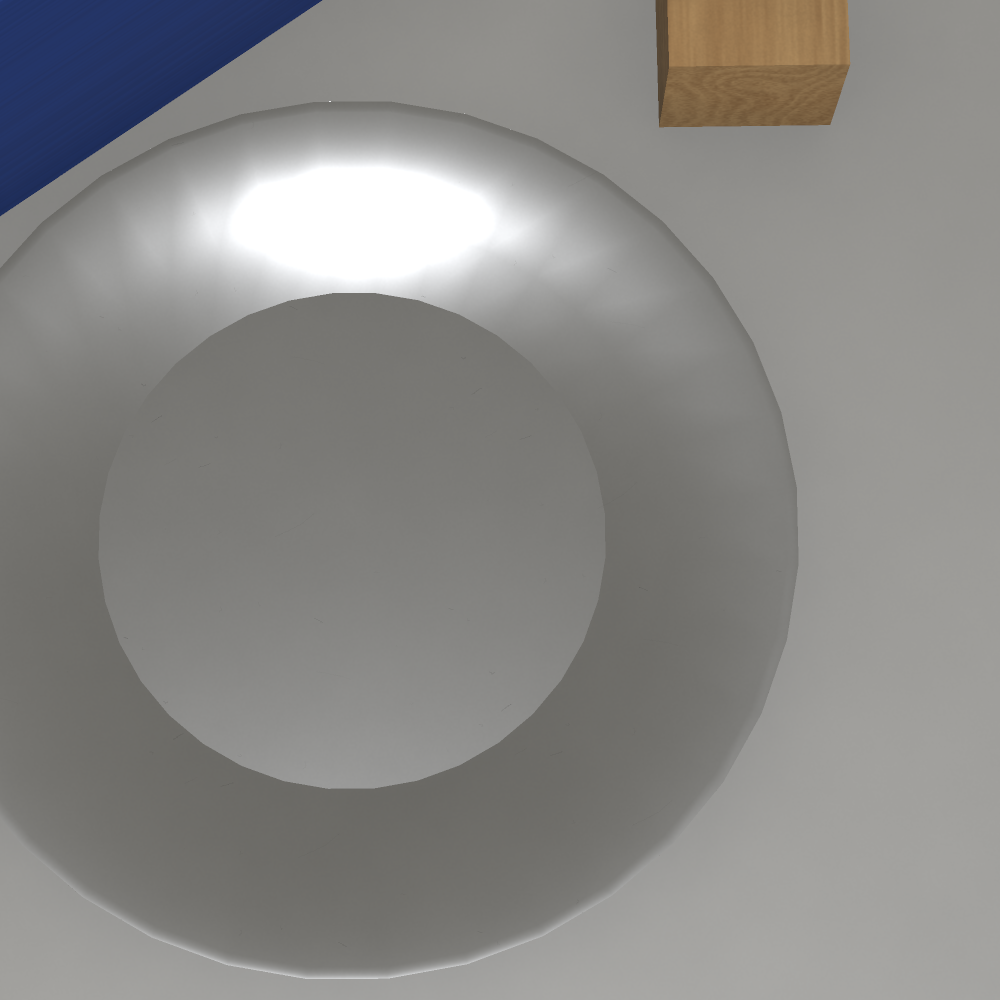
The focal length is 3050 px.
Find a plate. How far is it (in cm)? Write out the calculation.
Pixel: (374, 540)
Endpoints: (399, 103), (399, 976)
Size in the image = 976 - 103 = 873 px
Physical size ≈ 22.8 cm
Depth = focal length · physical size / size in the image = 3050 · 22.8 / 873 = 79.7 cm
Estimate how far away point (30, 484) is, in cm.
78.7
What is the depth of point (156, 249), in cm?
79.9
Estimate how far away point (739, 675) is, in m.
0.772
